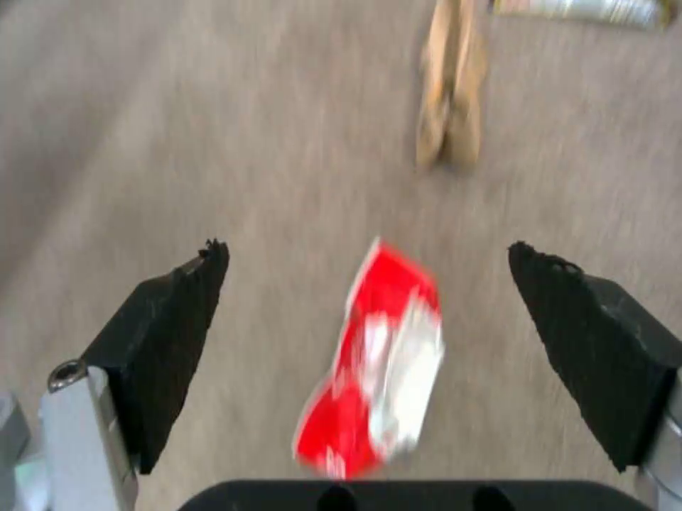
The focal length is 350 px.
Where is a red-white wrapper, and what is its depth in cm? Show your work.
Location: (376, 369)
Endpoints: (335, 351), (432, 389)
Size in the image = sqrt((432 - 335)^2 + (389 - 351)^2) = 104 px
True size ≈ 9.0 cm
Depth = focal length * true size / size in the image = 350 * 9.0 / 104 = 30.3 cm
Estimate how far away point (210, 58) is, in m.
0.479
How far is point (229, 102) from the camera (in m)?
0.449
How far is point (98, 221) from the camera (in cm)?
40.8
